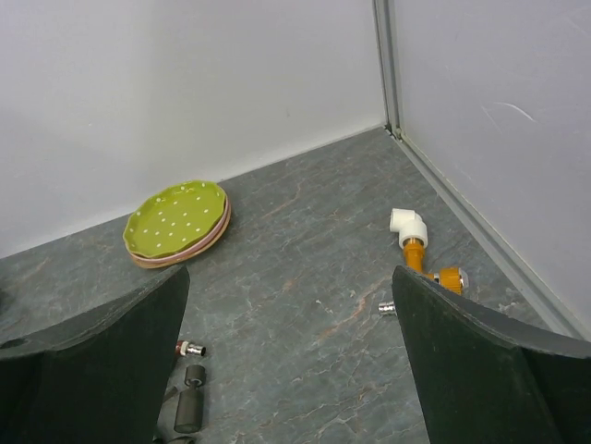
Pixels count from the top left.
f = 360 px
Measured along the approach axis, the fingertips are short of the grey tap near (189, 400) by 3.3 cm.
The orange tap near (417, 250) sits 36.2 cm from the gripper's fingertips.
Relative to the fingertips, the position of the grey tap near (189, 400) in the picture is lower.
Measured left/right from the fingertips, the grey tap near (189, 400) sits 11.8 cm to the left.
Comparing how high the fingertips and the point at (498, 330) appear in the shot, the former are higher.
